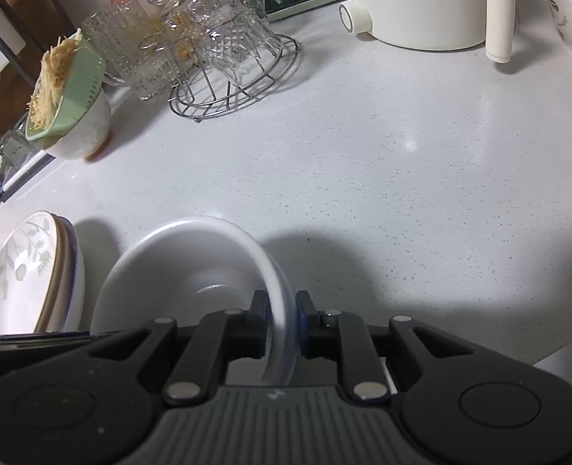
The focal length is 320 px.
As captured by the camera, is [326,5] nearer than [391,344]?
No

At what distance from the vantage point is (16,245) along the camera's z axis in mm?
272

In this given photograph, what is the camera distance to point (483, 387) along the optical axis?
2.02 inches

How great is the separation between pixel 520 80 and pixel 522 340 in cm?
23.0

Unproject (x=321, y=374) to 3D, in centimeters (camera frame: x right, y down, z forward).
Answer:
(1.8, 7.3, 15.2)

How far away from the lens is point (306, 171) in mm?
236

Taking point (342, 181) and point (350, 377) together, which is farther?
point (342, 181)

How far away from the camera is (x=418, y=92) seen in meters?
0.239

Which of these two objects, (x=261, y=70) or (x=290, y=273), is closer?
(x=290, y=273)

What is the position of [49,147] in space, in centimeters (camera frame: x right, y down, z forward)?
(-29.3, -10.3, 30.4)

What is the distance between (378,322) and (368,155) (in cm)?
12.1

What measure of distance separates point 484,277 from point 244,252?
0.444 feet

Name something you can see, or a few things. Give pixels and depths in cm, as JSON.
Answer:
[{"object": "white bowl", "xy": [186, 266], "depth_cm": 17.1}]

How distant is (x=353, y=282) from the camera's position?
18.4cm

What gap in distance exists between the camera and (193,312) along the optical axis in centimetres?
17.9

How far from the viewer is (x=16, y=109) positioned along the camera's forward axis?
16.13 inches

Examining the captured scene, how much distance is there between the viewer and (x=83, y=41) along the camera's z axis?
267 millimetres

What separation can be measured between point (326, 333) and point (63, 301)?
21.4 cm
